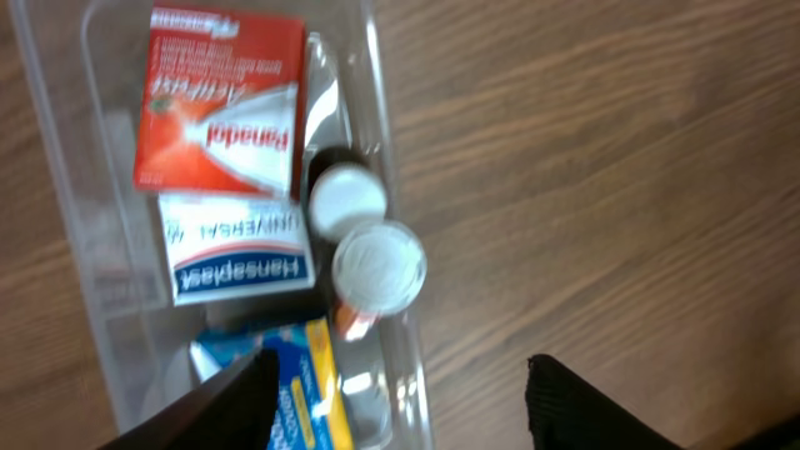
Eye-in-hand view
Expressed in the hand's own frame, the displacement to the container near column 81, row 35 is 0.186 meters to the left, 0.069 meters up and 0.187 meters forward.
